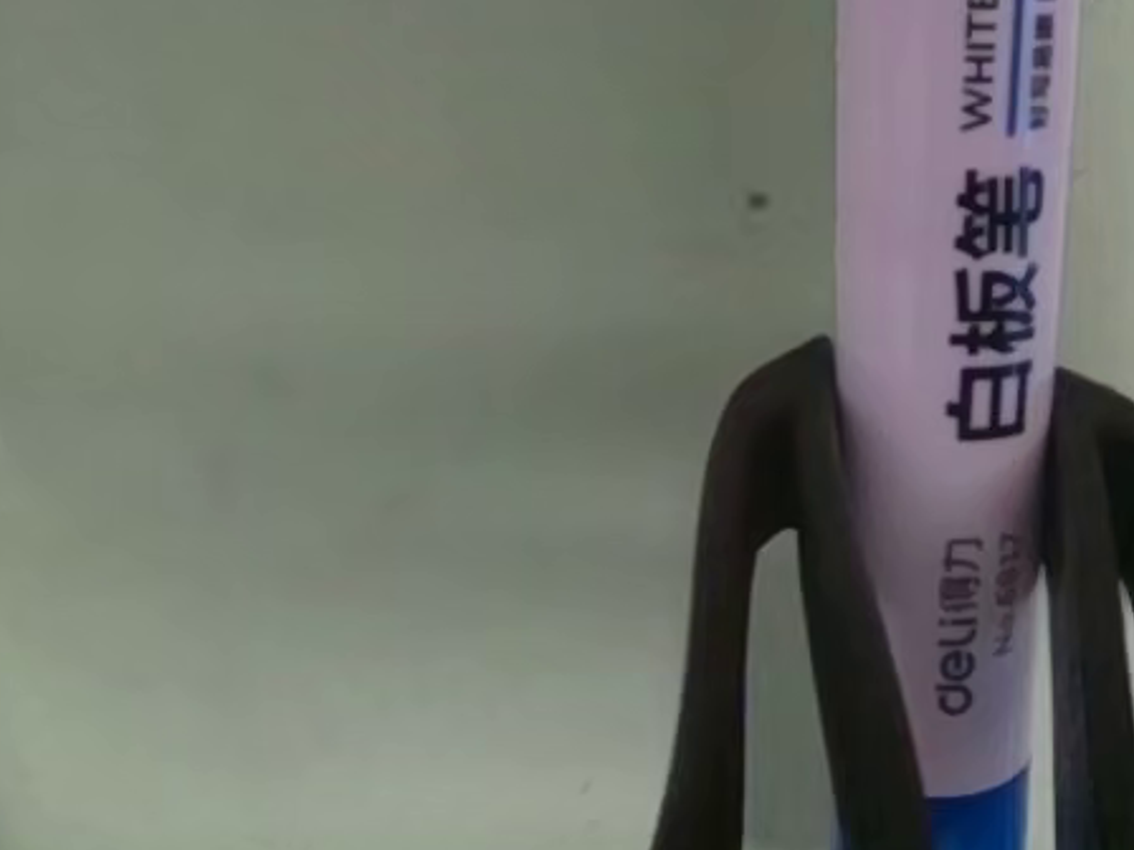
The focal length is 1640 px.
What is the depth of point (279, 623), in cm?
16.1
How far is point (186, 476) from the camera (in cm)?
15.6
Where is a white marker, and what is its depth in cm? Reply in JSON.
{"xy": [953, 49], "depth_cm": 11.4}
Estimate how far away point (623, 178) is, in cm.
14.5
